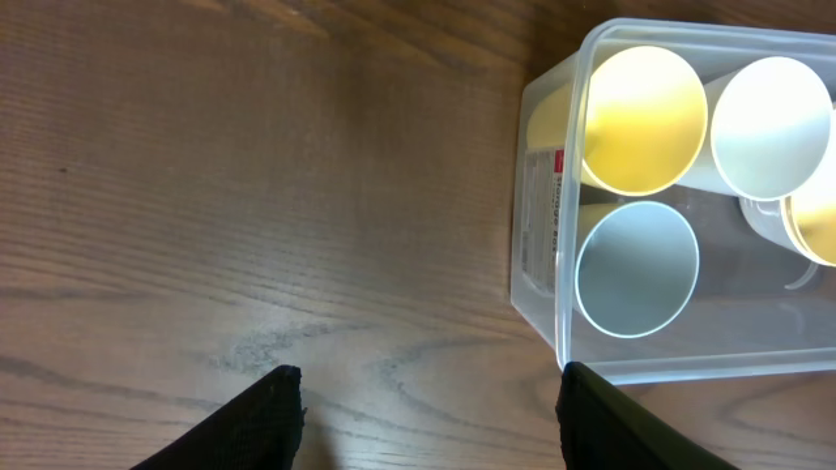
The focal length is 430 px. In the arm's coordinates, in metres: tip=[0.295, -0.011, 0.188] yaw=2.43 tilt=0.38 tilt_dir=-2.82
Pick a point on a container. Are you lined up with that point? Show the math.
Container: pixel (753, 328)
Spot straight below the gripper: (361, 248)
Gap right in the image ≈ 0.337 m
Gap up in the image ≈ -0.077 m
Image right, in the arm's axes = (cos(yaw), sin(yaw)) = (cos(2.43), sin(2.43)) = (-0.757, 0.653)
Image up, in the arm's axes = (-sin(yaw), cos(yaw)) = (-0.653, -0.757)
Move = gap right × image right + gap up × image up = 0.337 × (-0.757, 0.653) + (-0.077) × (-0.653, -0.757) = (-0.205, 0.278) m
Target = tip + move = (0.295, -0.011) + (-0.205, 0.278) = (0.090, 0.267) m
Length of the move = √((-0.205)² + 0.278²) = 0.345 m
Lined up (within 0.02 m)? 0.345 ≥ 0.02, so no
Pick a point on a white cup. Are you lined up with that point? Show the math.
White cup: pixel (764, 144)
Spot straight below the gripper: (361, 248)
Gap right in the image ≈ 0.228 m
Gap up in the image ≈ 0.070 m
Image right, in the arm's axes = (cos(yaw), sin(yaw)) = (cos(2.43), sin(2.43)) = (-0.757, 0.653)
Image up, in the arm's axes = (-sin(yaw), cos(yaw)) = (-0.653, -0.757)
Move = gap right × image right + gap up × image up = 0.228 × (-0.757, 0.653) + 0.070 × (-0.653, -0.757) = (-0.218, 0.096) m
Target = tip + move = (0.295, -0.011) + (-0.218, 0.096) = (0.077, 0.085) m
Length of the move = √((-0.218)² + 0.096²) = 0.238 m
Lined up (within 0.02 m)? 0.238 ≥ 0.02, so no
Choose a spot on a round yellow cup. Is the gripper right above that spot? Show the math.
Round yellow cup: pixel (645, 109)
Spot straight below the gripper: (361, 248)
Gap right in the image ≈ 0.166 m
Gap up in the image ≈ 0.091 m
Image right, in the arm's axes = (cos(yaw), sin(yaw)) = (cos(2.43), sin(2.43)) = (-0.757, 0.653)
Image up, in the arm's axes = (-sin(yaw), cos(yaw)) = (-0.653, -0.757)
Move = gap right × image right + gap up × image up = 0.166 × (-0.757, 0.653) + 0.091 × (-0.653, -0.757) = (-0.185, 0.040) m
Target = tip + move = (0.295, -0.011) + (-0.185, 0.040) = (0.110, 0.029) m
Length of the move = √((-0.185)² + 0.040²) = 0.189 m
Lined up (within 0.02 m)? 0.189 ≥ 0.02, so no
